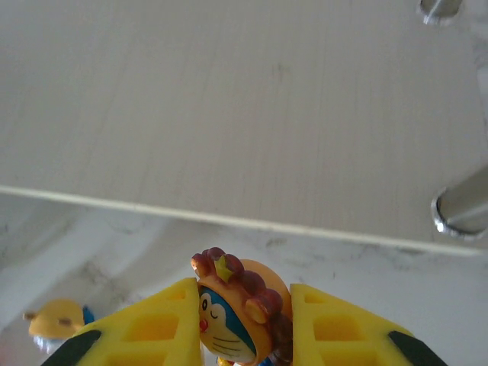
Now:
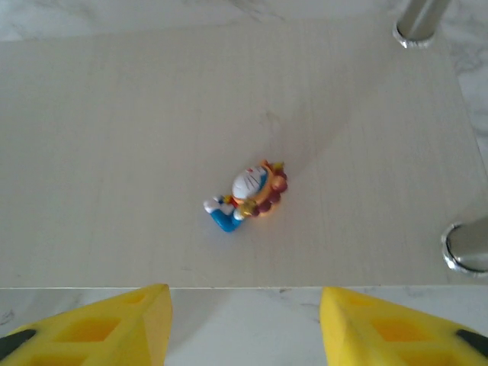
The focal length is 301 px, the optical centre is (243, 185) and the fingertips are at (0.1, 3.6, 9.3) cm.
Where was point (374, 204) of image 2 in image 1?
[370, 156]
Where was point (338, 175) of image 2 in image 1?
[339, 124]
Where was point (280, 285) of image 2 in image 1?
[264, 219]
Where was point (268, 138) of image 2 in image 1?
[276, 85]
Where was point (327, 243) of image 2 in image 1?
[317, 185]
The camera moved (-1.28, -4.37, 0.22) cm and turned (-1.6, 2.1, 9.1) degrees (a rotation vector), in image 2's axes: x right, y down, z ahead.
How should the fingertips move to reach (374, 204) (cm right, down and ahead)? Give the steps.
Match in image 1: (370, 156)
Lens distortion: small
With the camera's turn undone = (370, 156) rotated by (1.6, -2.1, -9.1) degrees = (351, 129)
Disparity in y = 129 − 204 = -75 px
Pixels from centre = 129 − 185 = -56 px
Depth = (focal length × move down − pixels from centre × move ahead) / disparity = (301 × (-4.37) − (-56) × 0.22) / (-75) = (-1315.37 − (-12.32)) / (-75) = -1303.05 / (-75) = 17.4 cm
Right of the camera = (x − centre x) × depth / focal length = (374 − 243) × 17.4 / 301 = 7.6 cm
Down from the camera = (y − centre y) × depth / focal length = (204 − 185) × 17.4 / 301 = 1.1 cm
Offset = (right, down, depth) − fingertips = (7.6, 1.1, 17.4) − (0.1, 3.6, 9.3) = (7.5, -2.5, 8.1) cm
Would the fingertips close on that exact spot? no
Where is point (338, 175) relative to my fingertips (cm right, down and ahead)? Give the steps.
Match in image 1: (339, 124)
Lens distortion: small
With the camera's turn undone = (339, 124) rotated by (1.6, -2.1, -9.1) degrees = (316, 102)
Disparity in y = 102 − 175 = -73 px
Pixels from centre = 102 − 185 = -83 px
Depth = (focal length × move down − pixels from centre × move ahead) / disparity = (301 × (-4.37) − (-83) × 0.22) / (-73) = (-1315.37 − (-18.26)) / (-73) = -1297.11 / (-73) = 17.8 cm
Right of the camera = (x − centre x) × depth / focal length = (338 − 243) × 17.8 / 301 = 5.6 cm
Down from the camera = (y − centre y) × depth / focal length = (175 − 185) × 17.8 / 301 = -0.6 cm
Offset = (right, down, depth) − fingertips = (5.6, -0.6, 17.8) − (0.1, 3.6, 9.3) = (5.5, -4.2, 8.5) cm
Would the fingertips close on that exact spot? no
